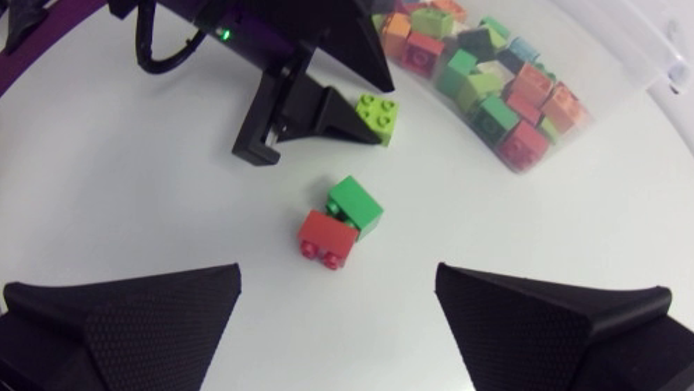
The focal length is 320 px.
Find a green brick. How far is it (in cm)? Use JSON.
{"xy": [355, 205], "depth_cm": 19.2}
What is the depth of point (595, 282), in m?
0.207
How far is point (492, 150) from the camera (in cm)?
25.1
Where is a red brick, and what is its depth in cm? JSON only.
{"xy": [326, 239], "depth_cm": 18.3}
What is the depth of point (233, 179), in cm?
22.9
